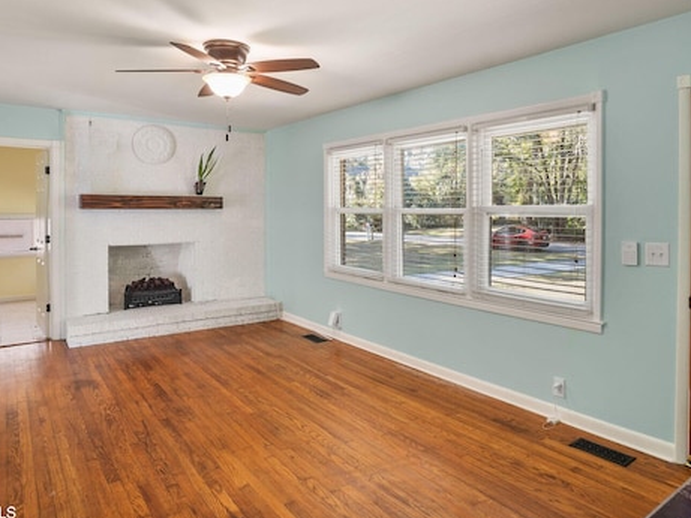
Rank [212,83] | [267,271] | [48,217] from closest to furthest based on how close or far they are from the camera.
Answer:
1. [212,83]
2. [48,217]
3. [267,271]

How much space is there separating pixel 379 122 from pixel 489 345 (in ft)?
7.75

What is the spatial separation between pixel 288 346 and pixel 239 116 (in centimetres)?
266

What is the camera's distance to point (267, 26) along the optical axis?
3115 millimetres

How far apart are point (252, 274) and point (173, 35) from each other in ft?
13.8

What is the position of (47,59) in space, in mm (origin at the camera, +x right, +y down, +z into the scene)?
(-2108, -1424, 3945)

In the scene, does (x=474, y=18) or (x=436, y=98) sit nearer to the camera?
(x=474, y=18)

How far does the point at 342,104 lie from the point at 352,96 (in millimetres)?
358

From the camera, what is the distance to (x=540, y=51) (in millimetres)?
3388

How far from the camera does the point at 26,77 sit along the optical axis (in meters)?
4.49

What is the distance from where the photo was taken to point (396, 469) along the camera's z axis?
282 cm

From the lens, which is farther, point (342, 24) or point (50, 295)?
point (50, 295)

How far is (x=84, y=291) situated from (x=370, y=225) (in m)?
3.36

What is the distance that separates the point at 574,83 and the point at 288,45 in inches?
73.6

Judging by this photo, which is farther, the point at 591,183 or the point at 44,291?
the point at 44,291

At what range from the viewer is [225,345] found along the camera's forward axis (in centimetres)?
563

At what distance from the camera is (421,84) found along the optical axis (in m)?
4.36

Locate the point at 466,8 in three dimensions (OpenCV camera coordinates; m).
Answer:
(0.65, -1.34, 2.74)

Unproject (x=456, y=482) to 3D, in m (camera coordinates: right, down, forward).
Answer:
(0.57, 1.16, 2.64)

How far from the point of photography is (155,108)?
18.8 feet

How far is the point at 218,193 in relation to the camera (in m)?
6.85

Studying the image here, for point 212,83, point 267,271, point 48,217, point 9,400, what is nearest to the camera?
point 212,83

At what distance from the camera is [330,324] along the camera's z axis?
19.0ft
